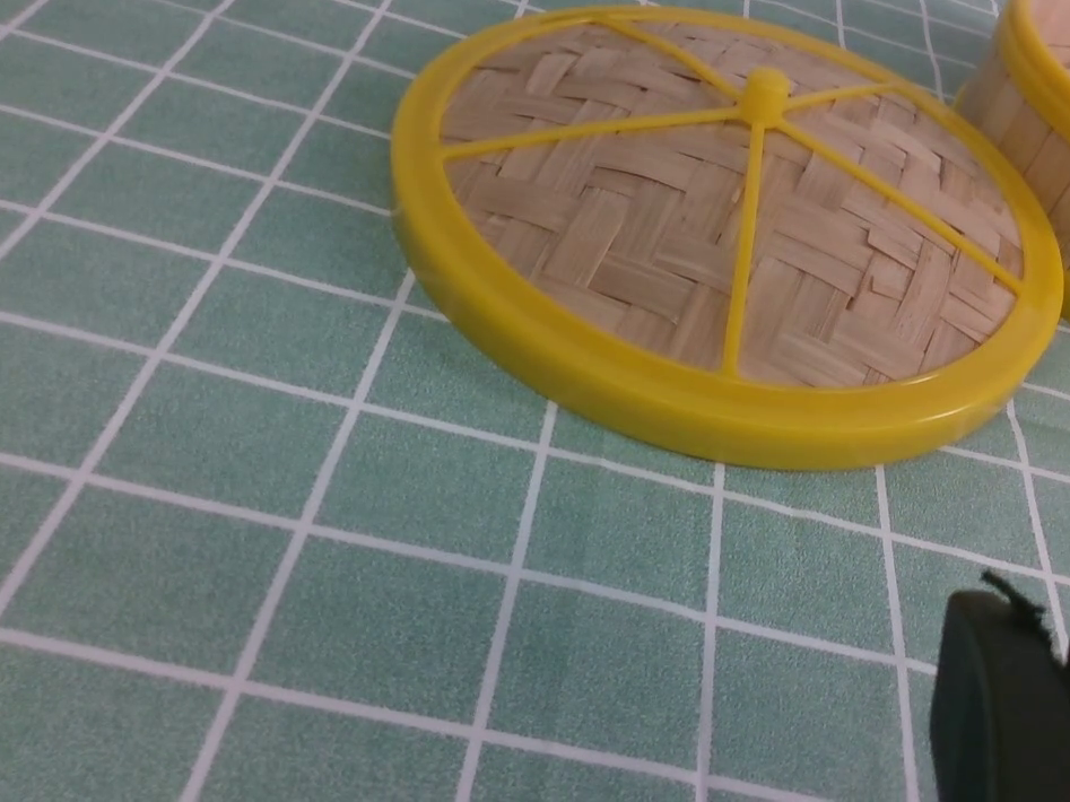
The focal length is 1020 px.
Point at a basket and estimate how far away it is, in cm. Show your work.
Position in the image: (659, 159)
Edges: (394, 128), (1046, 345)
Apparent span = sqrt((1046 - 394)^2 + (345 - 128)^2) = 687 px
Actual span ≈ 20.5 cm
Distance from the camera = focal length * actual span / apparent span = 1020 * 20.5 / 687 = 30.4 cm
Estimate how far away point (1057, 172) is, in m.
0.351
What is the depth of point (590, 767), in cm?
20.4
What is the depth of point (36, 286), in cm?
24.9
